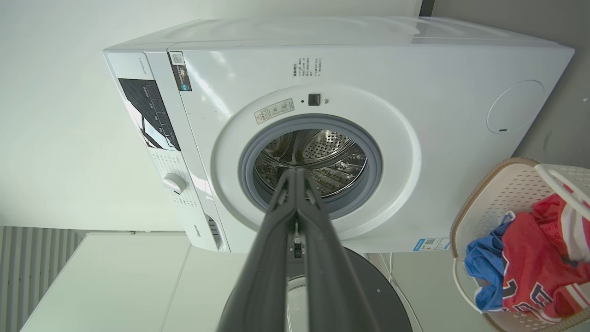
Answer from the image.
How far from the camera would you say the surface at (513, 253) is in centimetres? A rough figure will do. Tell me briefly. Somewhere near 39cm.
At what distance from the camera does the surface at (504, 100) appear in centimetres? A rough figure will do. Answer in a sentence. I'd estimate 41cm.
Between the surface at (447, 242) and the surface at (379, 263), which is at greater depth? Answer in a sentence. The surface at (379, 263) is farther.
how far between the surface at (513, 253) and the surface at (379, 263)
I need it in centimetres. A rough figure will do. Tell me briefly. Estimated: 110cm.
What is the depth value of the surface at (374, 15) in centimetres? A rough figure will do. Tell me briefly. 75cm, roughly.
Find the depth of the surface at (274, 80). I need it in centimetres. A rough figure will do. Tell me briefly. Depth: 39cm.
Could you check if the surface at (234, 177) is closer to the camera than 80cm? Yes.
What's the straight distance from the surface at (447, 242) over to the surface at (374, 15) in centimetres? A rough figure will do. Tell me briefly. Looks like 78cm.
